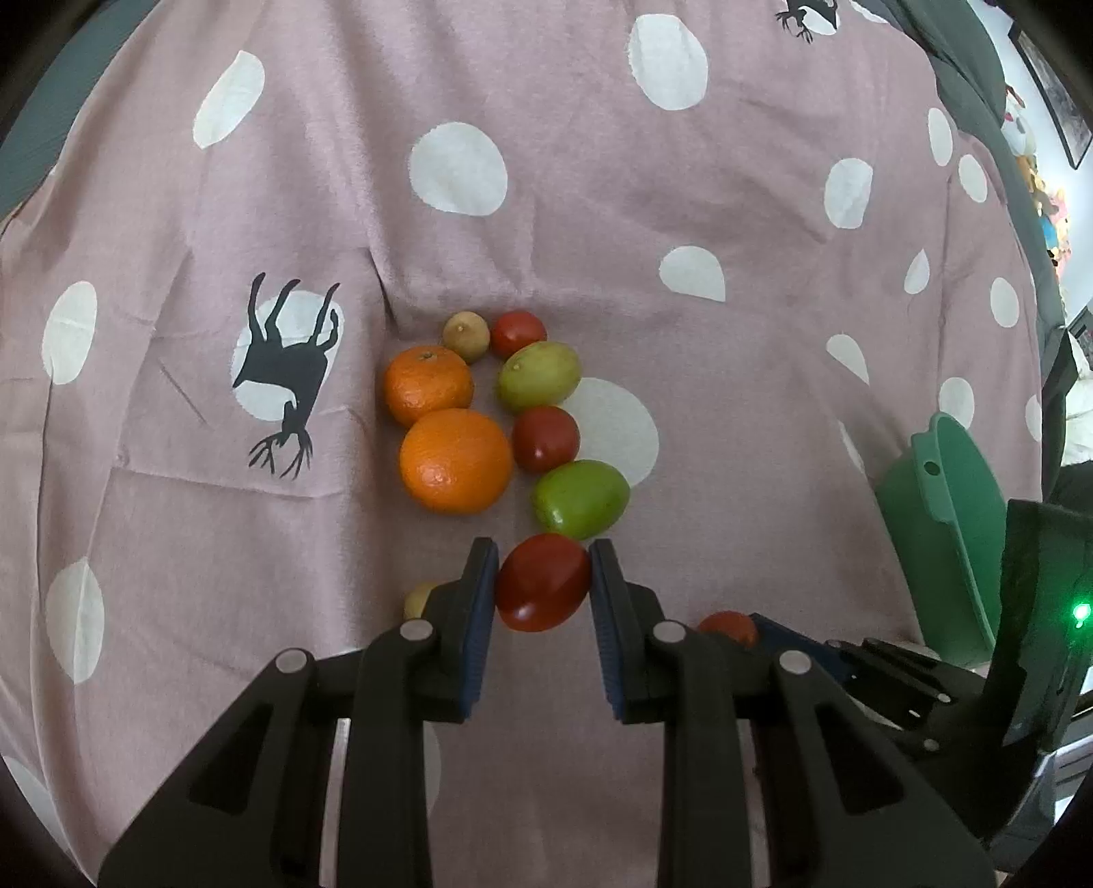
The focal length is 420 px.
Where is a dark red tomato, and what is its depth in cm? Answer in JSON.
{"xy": [544, 578], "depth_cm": 10.5}
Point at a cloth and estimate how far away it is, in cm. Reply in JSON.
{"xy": [772, 251], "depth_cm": 28.7}
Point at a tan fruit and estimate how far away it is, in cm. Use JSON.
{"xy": [464, 334], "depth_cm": 20.1}
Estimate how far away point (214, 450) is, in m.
0.15
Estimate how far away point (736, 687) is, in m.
0.06
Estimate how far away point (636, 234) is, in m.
0.28
